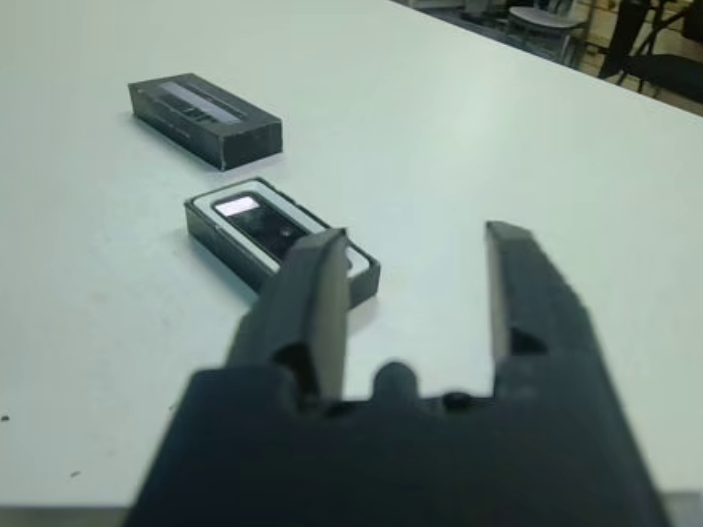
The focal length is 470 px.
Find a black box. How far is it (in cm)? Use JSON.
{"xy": [218, 125], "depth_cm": 32.5}
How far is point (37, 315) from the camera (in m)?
0.210
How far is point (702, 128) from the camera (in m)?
0.544
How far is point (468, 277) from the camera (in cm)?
28.0
